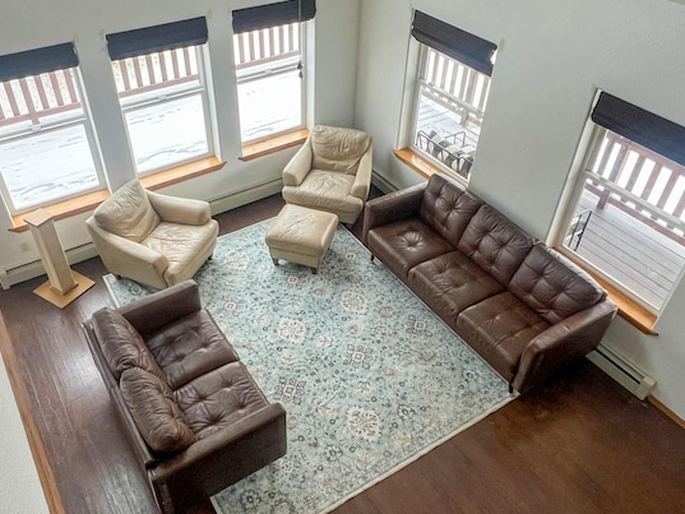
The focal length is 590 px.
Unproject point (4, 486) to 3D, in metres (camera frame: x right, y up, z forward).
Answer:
(-0.58, -0.39, 0.99)

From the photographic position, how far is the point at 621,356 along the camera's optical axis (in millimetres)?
4794

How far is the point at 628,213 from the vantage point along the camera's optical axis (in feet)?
15.3

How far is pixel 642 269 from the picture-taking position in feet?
15.9

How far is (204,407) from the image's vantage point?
3994mm

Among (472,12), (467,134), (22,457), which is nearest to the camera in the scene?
(22,457)

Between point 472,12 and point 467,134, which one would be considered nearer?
point 472,12

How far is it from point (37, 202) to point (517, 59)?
4339 millimetres

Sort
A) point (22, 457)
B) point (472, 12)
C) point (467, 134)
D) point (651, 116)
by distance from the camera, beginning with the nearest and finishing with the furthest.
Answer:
point (22, 457) < point (651, 116) < point (472, 12) < point (467, 134)

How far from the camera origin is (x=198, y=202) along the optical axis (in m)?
5.54

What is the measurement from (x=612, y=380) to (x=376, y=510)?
88.3 inches

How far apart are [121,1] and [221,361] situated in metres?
2.98

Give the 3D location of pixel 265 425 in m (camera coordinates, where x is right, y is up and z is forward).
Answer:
(-0.48, -1.04, 3.68)

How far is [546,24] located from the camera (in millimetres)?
4329

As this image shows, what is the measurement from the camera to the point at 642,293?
15.5 feet

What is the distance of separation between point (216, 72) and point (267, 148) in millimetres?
1056

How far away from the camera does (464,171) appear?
230 inches

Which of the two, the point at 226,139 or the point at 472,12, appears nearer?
the point at 472,12

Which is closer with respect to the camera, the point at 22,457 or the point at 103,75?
the point at 22,457

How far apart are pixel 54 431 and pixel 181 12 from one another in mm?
3529

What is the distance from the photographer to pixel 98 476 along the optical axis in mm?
4035

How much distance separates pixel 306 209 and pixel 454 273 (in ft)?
5.12

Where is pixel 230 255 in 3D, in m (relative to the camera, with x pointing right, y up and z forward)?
(-1.10, 0.01, 5.79)
